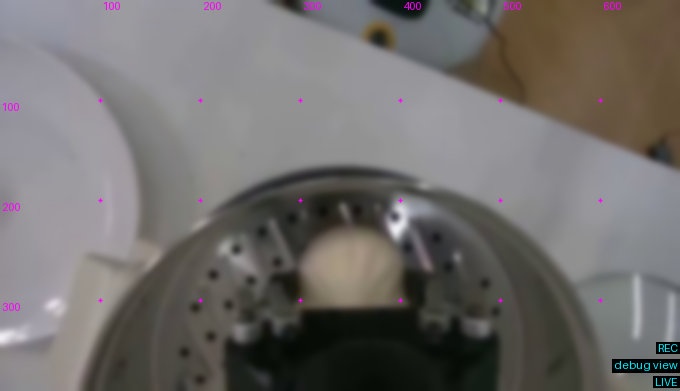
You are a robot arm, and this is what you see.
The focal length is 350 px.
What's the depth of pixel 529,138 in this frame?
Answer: 41.2 centimetres
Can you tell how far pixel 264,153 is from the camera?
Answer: 39.2 centimetres
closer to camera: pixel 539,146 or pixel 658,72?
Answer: pixel 539,146
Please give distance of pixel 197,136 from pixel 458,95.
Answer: 29.5 centimetres
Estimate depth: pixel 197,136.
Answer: 38.3 centimetres
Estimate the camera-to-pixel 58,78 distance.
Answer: 34.0 centimetres
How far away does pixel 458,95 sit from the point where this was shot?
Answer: 39.9 centimetres
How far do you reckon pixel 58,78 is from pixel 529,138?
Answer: 50.3 centimetres
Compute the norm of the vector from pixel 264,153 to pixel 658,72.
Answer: 138.6 centimetres
